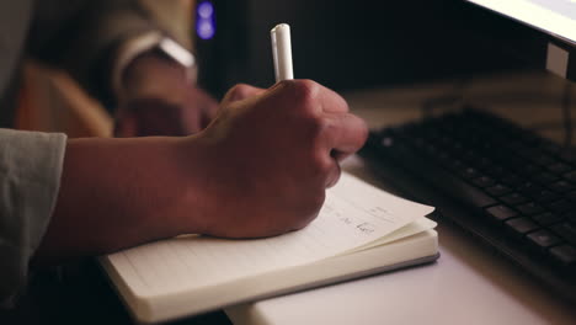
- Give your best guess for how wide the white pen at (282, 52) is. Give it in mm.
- The estimated width of the white pen at (282, 52) is 12 millimetres.
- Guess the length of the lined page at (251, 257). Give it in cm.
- Physically, the lined page at (251, 257) is about 20 centimetres in length.
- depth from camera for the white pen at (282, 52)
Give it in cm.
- Measured from the camera, the white pen at (282, 52) is 63 centimetres away.
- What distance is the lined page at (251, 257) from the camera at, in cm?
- The distance between the lens and the lined page at (251, 257) is 58 centimetres.
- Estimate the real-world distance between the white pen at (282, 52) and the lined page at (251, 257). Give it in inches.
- The 3D distance between the white pen at (282, 52) and the lined page at (251, 257) comes to 6 inches.
